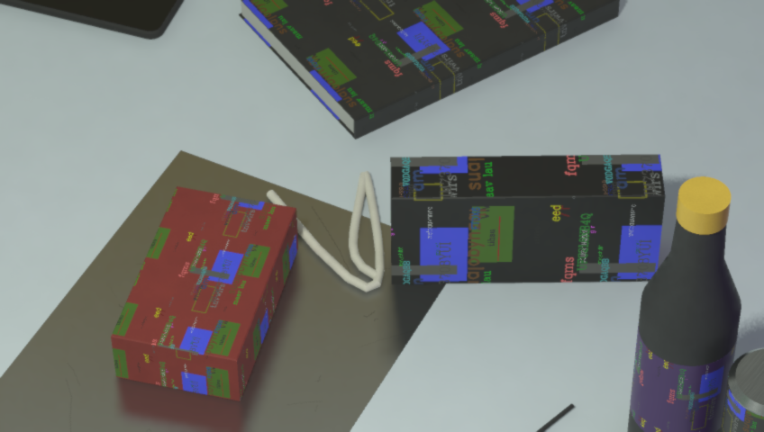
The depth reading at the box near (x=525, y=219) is 1.6 m.
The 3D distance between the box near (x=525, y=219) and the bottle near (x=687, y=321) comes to 0.2 m.
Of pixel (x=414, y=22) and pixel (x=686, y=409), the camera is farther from pixel (x=414, y=22).
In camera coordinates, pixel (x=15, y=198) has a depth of 1.7 m.
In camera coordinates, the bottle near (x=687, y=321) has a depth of 1.4 m.
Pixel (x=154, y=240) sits 1.6 m from the camera.
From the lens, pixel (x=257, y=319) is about 1.6 m away.
